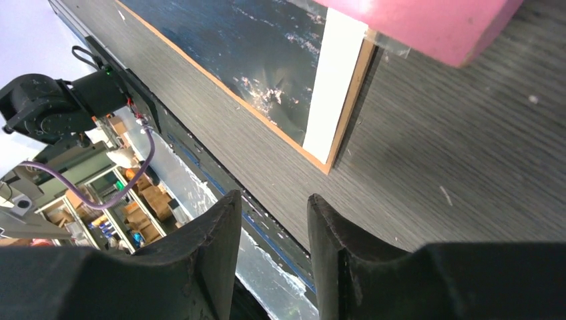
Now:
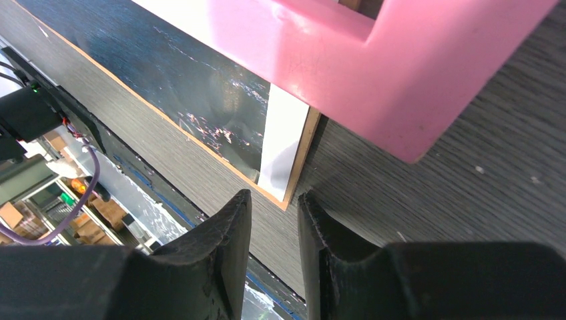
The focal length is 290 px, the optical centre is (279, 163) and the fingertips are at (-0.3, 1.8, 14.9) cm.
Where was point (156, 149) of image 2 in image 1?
[207, 122]
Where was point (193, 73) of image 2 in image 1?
[252, 32]
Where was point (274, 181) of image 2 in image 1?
[319, 140]
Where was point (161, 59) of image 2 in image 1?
[223, 23]
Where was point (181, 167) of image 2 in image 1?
[229, 140]
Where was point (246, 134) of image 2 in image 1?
[296, 91]
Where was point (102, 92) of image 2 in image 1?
[165, 69]
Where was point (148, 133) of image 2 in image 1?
[202, 107]
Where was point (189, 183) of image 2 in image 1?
[235, 157]
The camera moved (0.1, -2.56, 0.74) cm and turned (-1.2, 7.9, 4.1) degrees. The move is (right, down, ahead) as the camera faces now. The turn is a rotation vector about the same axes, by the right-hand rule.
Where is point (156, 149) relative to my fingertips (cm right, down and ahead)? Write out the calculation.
Same point in image 1: (207, 122)
Lens distortion: small
Corrected for the turn = (207, 122) rotated by (1.2, -7.9, -4.1) degrees = (159, 121)
Parallax in y = 121 − 149 = -28 px
Pixels from centre = 121 − 163 = -42 px
Depth = (focal length × move down − pixels from centre × move ahead) ÷ parallax = (290 × (-2.56) − (-42) × 0.74) ÷ (-28) = (-742.4 − (-31.08)) ÷ (-28) = -711.32 ÷ (-28) = 25.4 cm
Right of the camera = (x − centre x) × depth ÷ focal length = (156 − 279) × 25.4 ÷ 290 = -10.8 cm
Down from the camera = (y − centre y) × depth ÷ focal length = (149 − 163) × 25.4 ÷ 290 = -1.2 cm
From the fingertips = (right, down, depth) − fingertips = (-10.8, -1.2, 25.4) − (-0.3, 1.8, 14.9) = (-10.5, -3.0, 10.5) cm
Is that point where the fingertips would close? no
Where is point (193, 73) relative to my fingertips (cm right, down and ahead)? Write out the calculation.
Same point in image 1: (252, 32)
Lens distortion: small
Corrected for the turn = (252, 32) rotated by (1.2, -7.9, -4.1) degrees = (200, 25)
Parallax in y = 25 − 73 = -48 px
Pixels from centre = 25 − 163 = -138 px
Depth = (focal length × move down − pixels from centre × move ahead) ÷ parallax = (290 × (-2.56) − (-138) × 0.74) ÷ (-48) = (-742.4 − (-102.12)) ÷ (-48) = -640.28 ÷ (-48) = 13.3 cm
Right of the camera = (x − centre x) × depth ÷ focal length = (193 − 279) × 13.3 ÷ 290 = -3.9 cm
Down from the camera = (y − centre y) × depth ÷ focal length = (73 − 163) × 13.3 ÷ 290 = -4.1 cm
From the fingertips = (right, down, depth) − fingertips = (-3.9, -4.1, 13.3) − (-0.3, 1.8, 14.9) = (-3.6, -5.9, -1.6) cm
Is that point where the fingertips would close? no
